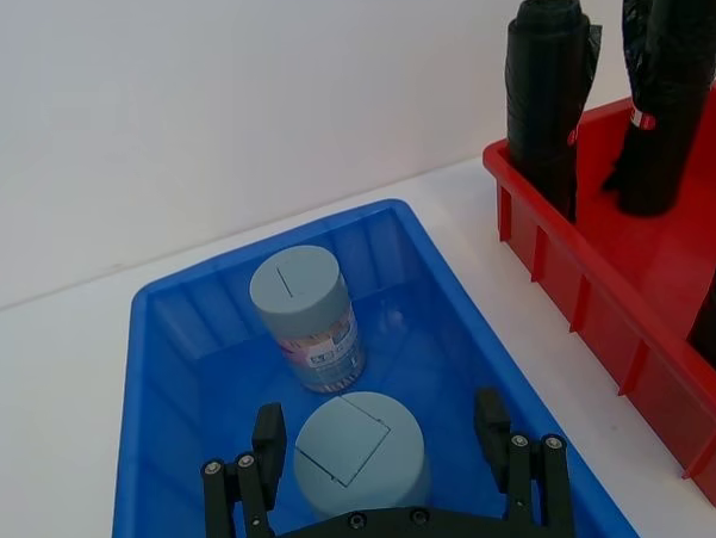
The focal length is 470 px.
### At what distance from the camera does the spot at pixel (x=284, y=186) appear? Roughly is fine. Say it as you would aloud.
Four hundred two millimetres

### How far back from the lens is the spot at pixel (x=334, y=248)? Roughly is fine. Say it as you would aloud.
Two hundred ninety-four millimetres

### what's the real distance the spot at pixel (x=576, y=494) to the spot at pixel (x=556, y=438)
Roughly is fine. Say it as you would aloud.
Twenty-one millimetres

